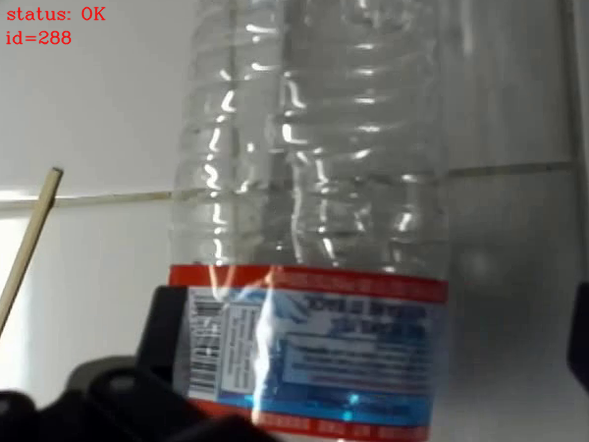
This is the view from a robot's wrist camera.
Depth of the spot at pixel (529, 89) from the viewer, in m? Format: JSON {"result_m": 0.228}
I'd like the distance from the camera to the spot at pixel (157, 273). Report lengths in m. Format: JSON {"result_m": 0.245}
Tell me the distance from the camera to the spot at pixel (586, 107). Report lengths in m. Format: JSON {"result_m": 0.223}
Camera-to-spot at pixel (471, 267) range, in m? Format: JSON {"result_m": 0.224}
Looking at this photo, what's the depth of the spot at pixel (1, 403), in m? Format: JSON {"result_m": 0.101}
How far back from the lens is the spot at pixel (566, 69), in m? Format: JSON {"result_m": 0.226}
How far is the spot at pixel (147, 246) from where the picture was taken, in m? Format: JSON {"result_m": 0.247}
